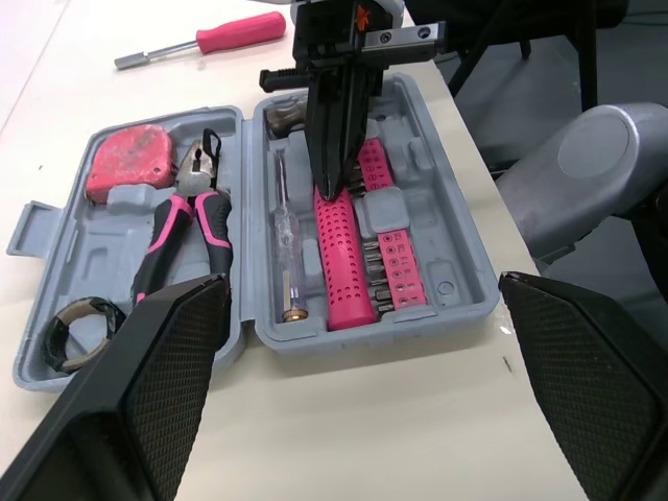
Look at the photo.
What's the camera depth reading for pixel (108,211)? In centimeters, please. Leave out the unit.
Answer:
27.5
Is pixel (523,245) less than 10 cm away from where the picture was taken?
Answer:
no
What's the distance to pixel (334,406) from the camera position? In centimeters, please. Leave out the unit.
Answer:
19.7
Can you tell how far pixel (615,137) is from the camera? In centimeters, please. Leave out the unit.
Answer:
33.4
